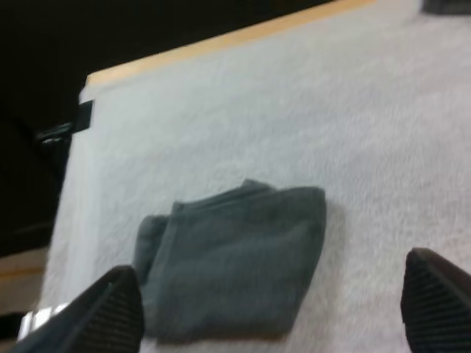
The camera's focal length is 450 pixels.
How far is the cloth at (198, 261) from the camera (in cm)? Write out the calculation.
True size ≈ 17.9 cm
Edges: (134, 264), (318, 257)
Apparent size = √((318 − 134)² + (264 − 257)²) = 184 px
Distance from the camera = focal length × true size ÷ apparent size = 450 × 17.9 ÷ 184 = 43.8 cm
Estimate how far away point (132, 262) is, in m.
0.44
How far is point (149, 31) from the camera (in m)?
0.88
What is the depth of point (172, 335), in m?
0.38
